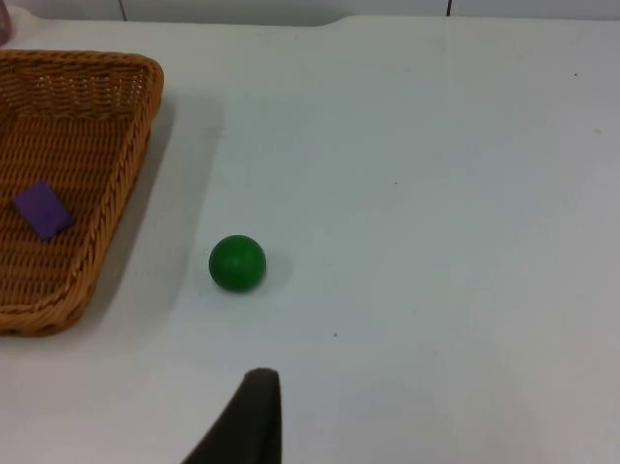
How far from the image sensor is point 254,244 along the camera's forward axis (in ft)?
1.520

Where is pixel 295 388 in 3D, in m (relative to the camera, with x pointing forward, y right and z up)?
(0.415, -0.010, -0.109)

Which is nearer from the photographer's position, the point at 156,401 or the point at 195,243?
the point at 156,401

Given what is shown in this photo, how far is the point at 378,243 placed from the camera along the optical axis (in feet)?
1.649

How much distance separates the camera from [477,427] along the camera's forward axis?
395 millimetres

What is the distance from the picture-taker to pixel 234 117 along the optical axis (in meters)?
0.620

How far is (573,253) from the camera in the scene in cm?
49.2

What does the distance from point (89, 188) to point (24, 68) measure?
0.148m

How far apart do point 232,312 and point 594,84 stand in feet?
1.506

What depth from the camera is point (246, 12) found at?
0.761 meters

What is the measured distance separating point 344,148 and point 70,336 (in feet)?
0.976

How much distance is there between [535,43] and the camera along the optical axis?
701mm

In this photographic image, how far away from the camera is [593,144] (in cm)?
58.1

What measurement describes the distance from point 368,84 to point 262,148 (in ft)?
0.492

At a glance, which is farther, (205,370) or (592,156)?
(592,156)

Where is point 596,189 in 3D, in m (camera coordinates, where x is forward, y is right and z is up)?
(0.541, 0.253, 0.038)

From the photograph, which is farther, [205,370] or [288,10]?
[288,10]
